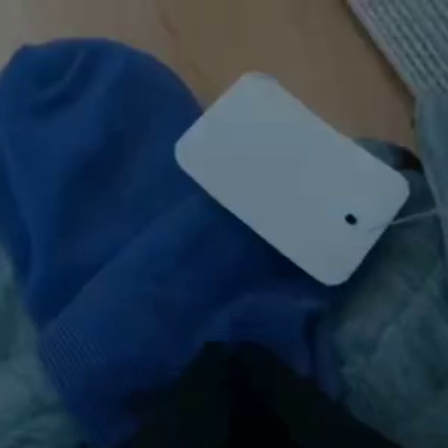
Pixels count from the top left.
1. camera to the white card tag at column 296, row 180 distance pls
11.8 cm.
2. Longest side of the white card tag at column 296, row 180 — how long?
5.1 cm.
